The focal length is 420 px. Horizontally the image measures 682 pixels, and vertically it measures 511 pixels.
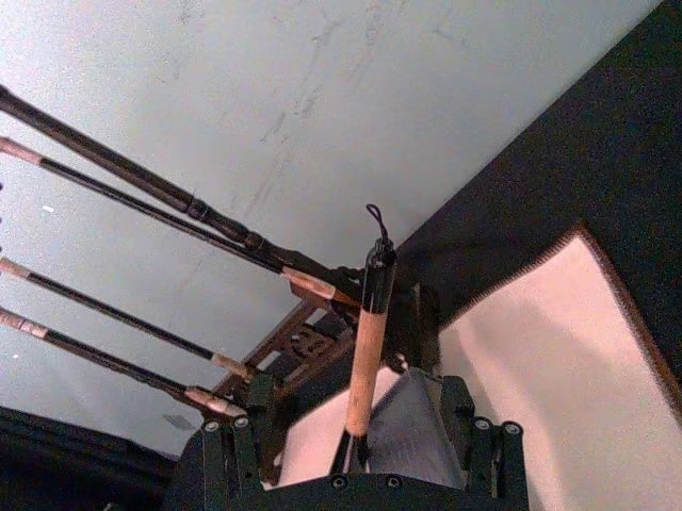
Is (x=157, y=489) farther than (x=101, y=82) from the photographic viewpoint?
Yes

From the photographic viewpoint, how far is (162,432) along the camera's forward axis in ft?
3.046

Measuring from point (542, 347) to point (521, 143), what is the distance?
19.0 cm

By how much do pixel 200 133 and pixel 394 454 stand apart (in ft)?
1.085

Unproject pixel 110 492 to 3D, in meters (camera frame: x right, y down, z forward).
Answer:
(-0.523, 0.543, 0.953)

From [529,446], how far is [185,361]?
0.608 meters

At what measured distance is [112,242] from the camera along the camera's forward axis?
524mm

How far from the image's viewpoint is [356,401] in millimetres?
225

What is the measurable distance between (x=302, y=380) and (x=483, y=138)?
0.276 m

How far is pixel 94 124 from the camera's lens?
0.410 meters

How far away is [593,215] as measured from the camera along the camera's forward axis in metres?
0.250

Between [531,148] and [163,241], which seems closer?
[531,148]

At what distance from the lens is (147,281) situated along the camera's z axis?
0.570 meters

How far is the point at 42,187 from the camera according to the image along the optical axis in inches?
18.65

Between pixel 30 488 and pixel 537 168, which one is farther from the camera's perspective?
pixel 30 488

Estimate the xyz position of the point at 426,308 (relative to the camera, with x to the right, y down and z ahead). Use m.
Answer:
(0.071, 0.042, 0.337)

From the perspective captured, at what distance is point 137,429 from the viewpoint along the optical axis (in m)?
0.927

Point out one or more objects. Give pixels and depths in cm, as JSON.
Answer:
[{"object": "shaft", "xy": [366, 352], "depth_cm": 21.1}]
